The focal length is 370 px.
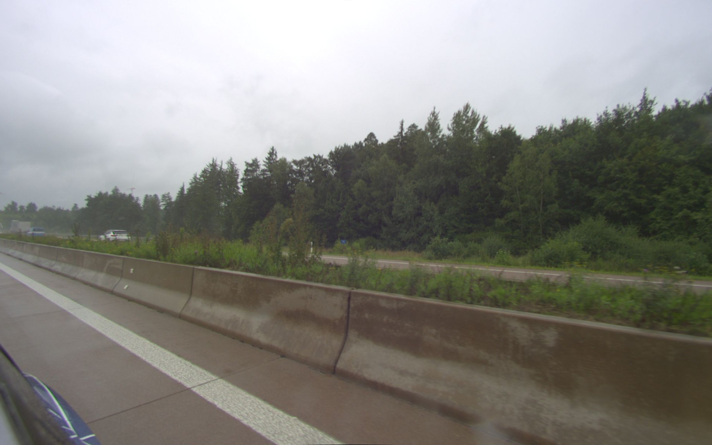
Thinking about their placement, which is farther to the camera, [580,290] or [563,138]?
[563,138]

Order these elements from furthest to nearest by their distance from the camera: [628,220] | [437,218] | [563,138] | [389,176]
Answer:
[389,176] → [563,138] → [437,218] → [628,220]

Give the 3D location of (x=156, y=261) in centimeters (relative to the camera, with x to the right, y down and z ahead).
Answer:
(-424, 85, 809)

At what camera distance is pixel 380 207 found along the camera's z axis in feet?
181

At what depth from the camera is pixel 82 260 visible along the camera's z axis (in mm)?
10832

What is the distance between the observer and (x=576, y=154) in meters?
39.1

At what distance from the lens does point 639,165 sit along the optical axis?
113 ft

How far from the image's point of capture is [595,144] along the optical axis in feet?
127

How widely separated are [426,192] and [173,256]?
45.4 m

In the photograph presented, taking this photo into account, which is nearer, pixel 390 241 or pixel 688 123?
pixel 688 123

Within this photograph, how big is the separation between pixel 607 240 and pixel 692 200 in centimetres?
1249

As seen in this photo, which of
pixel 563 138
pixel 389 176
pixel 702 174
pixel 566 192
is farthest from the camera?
pixel 389 176

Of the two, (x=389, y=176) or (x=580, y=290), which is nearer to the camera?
(x=580, y=290)

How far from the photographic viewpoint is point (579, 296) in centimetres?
335

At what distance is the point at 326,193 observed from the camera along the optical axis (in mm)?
66980

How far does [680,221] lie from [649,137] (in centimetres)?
997

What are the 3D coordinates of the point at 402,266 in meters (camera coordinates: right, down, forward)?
(0.71, 0.60, 5.01)

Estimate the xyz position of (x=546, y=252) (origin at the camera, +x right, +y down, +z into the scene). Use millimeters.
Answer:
(13451, 2107, 25448)

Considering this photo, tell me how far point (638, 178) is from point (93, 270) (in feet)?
137

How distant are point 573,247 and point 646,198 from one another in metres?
17.2

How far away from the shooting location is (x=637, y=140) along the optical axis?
36484mm

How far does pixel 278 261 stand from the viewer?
7.02 m

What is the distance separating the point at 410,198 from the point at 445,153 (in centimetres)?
869
